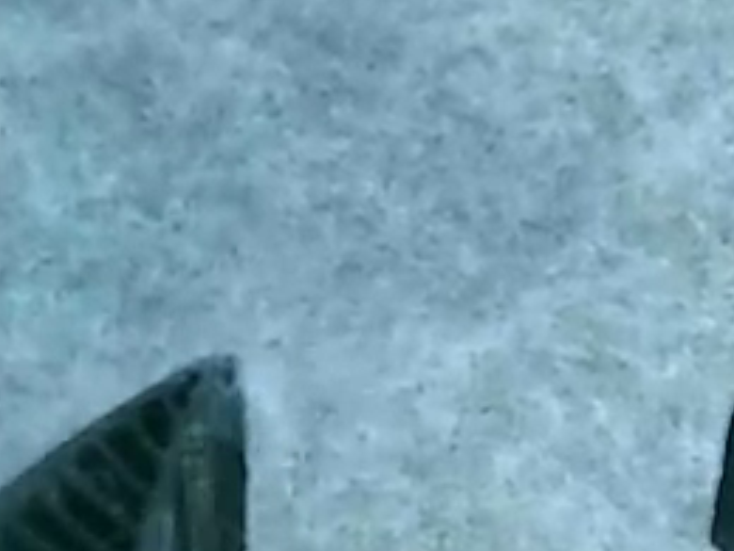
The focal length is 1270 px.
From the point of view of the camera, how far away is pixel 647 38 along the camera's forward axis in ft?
0.472

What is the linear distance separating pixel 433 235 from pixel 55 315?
43 mm

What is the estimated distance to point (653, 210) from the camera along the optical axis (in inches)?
5.72

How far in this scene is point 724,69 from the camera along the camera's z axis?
14.5cm

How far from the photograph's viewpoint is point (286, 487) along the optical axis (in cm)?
14.5

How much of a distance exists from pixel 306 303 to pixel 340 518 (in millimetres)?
24

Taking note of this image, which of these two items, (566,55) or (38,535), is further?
(566,55)

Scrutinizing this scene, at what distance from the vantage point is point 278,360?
0.470 feet

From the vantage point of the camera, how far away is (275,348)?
143 millimetres

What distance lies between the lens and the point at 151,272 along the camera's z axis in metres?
0.141

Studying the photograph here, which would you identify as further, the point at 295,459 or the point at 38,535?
the point at 295,459

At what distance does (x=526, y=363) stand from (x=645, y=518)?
0.073 feet

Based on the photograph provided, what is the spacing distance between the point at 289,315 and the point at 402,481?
0.074ft

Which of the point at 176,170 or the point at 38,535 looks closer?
the point at 38,535

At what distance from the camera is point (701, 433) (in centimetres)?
14.8

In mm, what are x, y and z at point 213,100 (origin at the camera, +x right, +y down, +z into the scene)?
(-17, -19, 140)

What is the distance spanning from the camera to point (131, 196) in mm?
140

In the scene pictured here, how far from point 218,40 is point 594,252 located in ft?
0.160

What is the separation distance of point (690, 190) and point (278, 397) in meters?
0.052

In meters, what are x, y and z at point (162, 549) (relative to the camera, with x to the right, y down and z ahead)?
(-0.017, 0.022, 0.106)

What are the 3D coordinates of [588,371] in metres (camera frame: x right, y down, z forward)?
(0.025, 0.011, 0.146)
